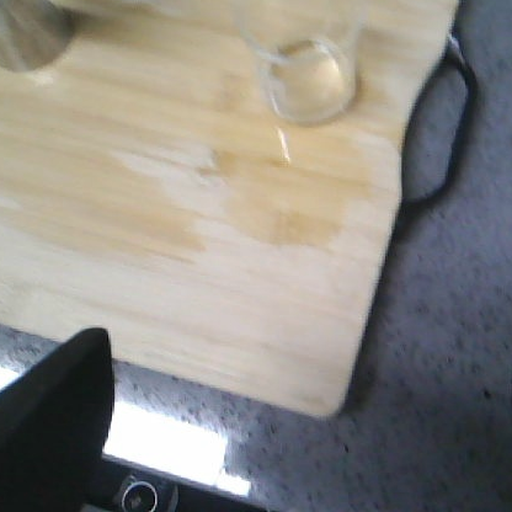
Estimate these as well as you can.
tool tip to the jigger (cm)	23.1
